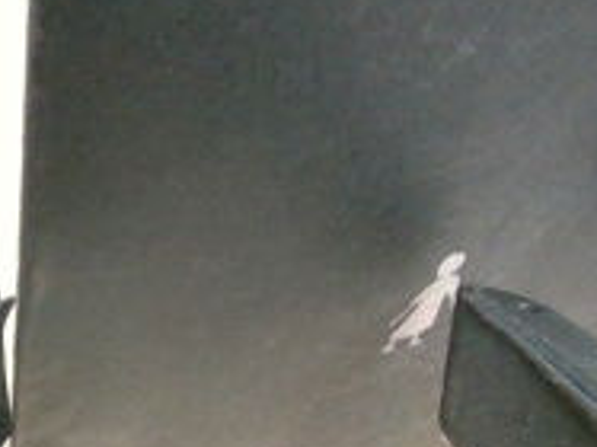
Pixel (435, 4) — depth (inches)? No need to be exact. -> 4 in
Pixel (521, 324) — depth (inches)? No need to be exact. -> 4 in
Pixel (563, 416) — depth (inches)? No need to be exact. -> 3 in
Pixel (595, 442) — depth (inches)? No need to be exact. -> 3 in
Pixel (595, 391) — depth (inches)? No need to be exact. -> 3 in
